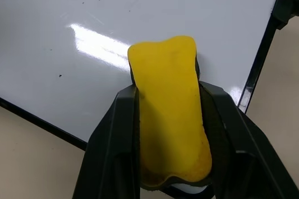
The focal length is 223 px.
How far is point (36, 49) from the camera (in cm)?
14.1
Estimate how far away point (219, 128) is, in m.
0.072
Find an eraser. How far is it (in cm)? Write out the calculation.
Position in the image: (169, 105)
Edge pixels: (162, 41), (177, 180)
Size in pixels = √((177 − 162)² + (180 − 41)²) = 140 px
Real size ≈ 6.2 cm
Depth = focal length × real size / size in pixels = 223 × 6.2 / 140 = 9.9 cm
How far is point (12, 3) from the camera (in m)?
0.152
